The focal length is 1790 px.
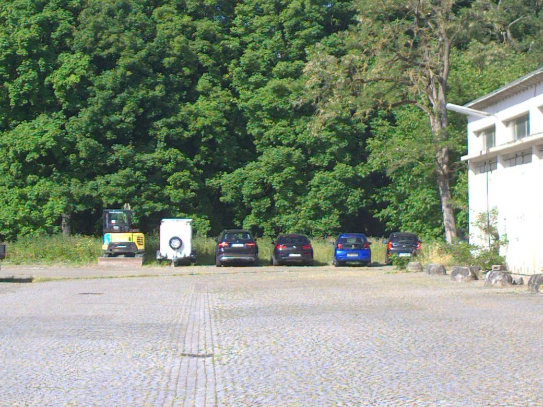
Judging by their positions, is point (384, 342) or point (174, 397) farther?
point (384, 342)

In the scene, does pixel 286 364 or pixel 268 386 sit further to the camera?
pixel 286 364

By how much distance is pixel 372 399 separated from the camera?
54.3ft

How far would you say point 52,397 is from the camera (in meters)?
17.5

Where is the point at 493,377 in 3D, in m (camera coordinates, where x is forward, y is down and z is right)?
(18.38, 1.77, 2.27)

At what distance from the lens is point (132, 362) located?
2297 centimetres

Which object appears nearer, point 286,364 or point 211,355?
point 286,364

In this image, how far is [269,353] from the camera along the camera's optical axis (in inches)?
966

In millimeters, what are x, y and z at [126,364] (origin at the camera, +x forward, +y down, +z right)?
(22829, 2053, -1856)

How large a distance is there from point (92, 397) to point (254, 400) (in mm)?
1712

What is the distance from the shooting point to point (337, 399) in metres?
16.7

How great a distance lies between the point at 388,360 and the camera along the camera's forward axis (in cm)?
2166

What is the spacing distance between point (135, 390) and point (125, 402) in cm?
132

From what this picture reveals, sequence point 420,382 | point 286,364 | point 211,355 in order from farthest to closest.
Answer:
point 211,355
point 286,364
point 420,382

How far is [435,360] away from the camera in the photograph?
836 inches

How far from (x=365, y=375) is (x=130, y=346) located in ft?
24.1

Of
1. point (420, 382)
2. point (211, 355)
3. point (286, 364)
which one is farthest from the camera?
point (211, 355)

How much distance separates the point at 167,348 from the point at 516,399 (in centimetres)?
1086

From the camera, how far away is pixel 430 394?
663 inches

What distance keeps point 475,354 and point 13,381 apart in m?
5.75

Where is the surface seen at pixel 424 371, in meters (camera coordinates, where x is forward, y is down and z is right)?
(19.54, 1.82, 1.67)

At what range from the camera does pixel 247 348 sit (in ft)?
84.8

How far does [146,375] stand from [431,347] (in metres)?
4.24
